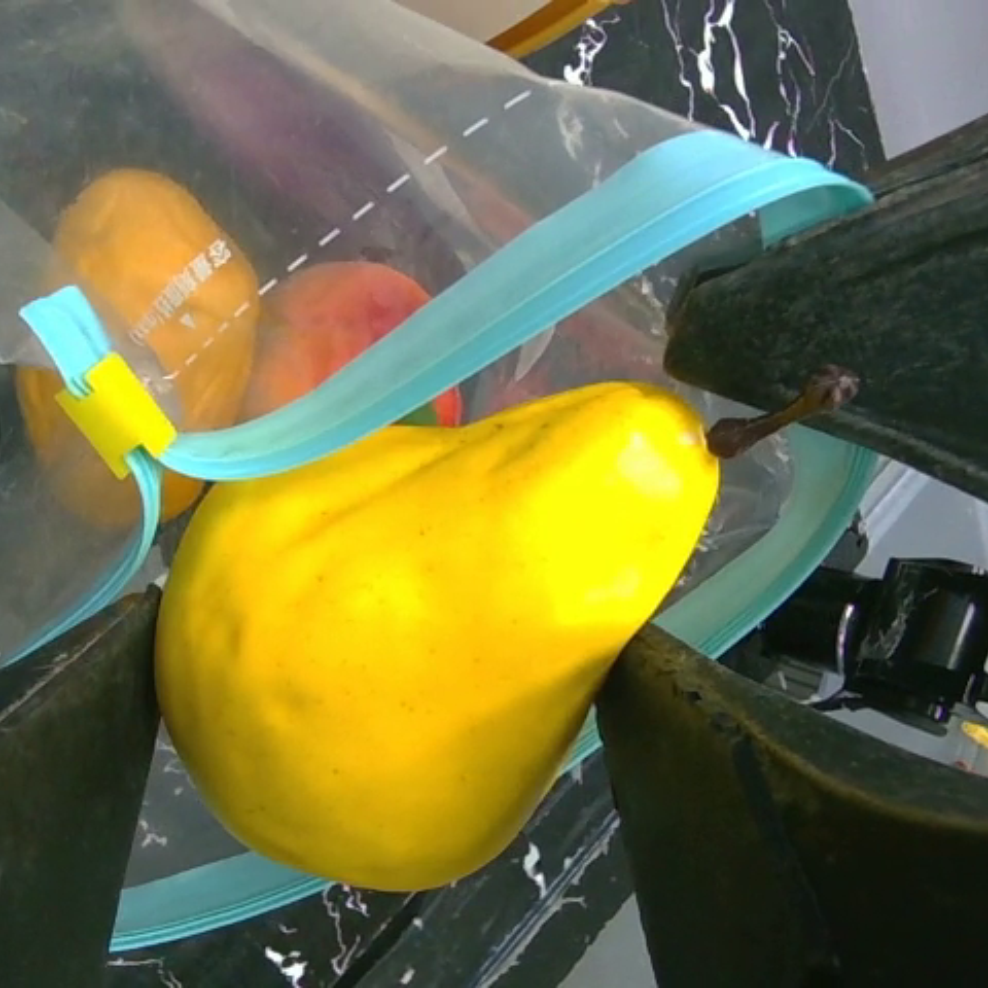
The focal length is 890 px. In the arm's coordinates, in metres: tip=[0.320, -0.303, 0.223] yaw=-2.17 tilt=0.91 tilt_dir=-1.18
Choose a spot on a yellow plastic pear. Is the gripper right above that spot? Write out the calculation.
Yellow plastic pear: pixel (416, 618)
Spot straight below the gripper: (375, 614)
Offset right in the picture ~ -0.015 m, after correcting for the viewing angle (in raw pixels, the point is right of the landing spot)
Offset up in the picture ~ 0.009 m
Picture right, in the arm's axes = (cos(yaw), sin(yaw)) = (cos(-2.17), sin(-2.17)) = (-0.564, -0.826)
Picture up, in the arm's axes = (-sin(yaw), cos(yaw)) = (0.826, -0.564)
Move = offset right * picture right + offset up * picture up = -0.015 * (-0.564, -0.826) + 0.009 * (0.826, -0.564) = (0.016, 0.007) m
Goal = tip + move = (0.320, -0.303) + (0.016, 0.007) = (0.336, -0.296) m
Length of the move = sqrt(0.016**2 + 0.007**2) = 0.017 m
Lined up (within 0.02 m)? 0.017 < 0.02, so yes
